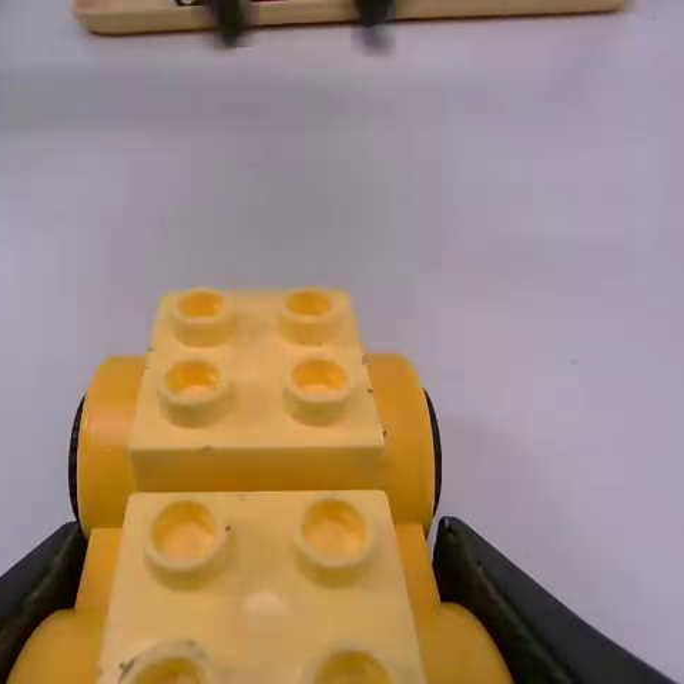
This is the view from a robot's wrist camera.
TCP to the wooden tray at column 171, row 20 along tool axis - 34 cm
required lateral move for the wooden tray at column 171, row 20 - left
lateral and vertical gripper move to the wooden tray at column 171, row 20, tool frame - left by 6 cm, then up by 11 cm
